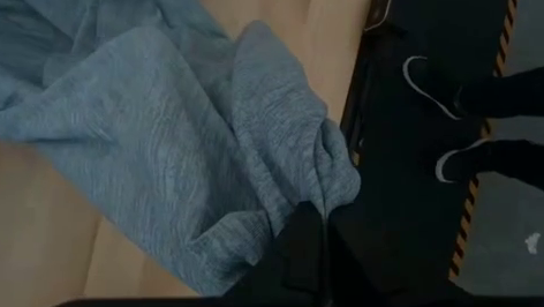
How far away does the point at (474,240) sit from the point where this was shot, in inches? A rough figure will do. around 49 inches
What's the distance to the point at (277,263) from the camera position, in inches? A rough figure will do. around 3 inches
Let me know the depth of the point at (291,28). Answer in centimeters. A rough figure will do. around 35 centimeters
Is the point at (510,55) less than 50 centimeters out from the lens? no
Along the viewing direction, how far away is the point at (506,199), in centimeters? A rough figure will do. around 124 centimeters
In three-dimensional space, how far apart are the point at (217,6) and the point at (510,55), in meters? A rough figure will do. around 1.30 meters
